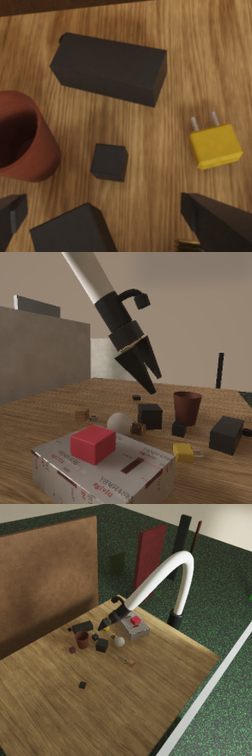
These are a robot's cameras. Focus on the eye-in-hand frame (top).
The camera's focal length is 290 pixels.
Robot: what's my move to the charger in my own frame, on all axes? Roughly is fine. Don't use digits.
nine centimetres right; one centimetre up; ten centimetres forward

Check whether the cup lies right of the TCP. Write 1 for yes and 0 for no.
0

How far away from the viewer does the block at (x=111, y=68) sit? Roughly is fine. Don't use digits.
twenty-eight centimetres

If I'm the end effector, what's the offset to the cube at (x=74, y=248) from my fingertips? Roughly is fine. Don't use digits.
two centimetres left; five centimetres down; five centimetres forward

Given the gripper's current pointing direction, how far ahead of the fingertips is the cup? Roughly is fine. Don't use digits.
fourteen centimetres

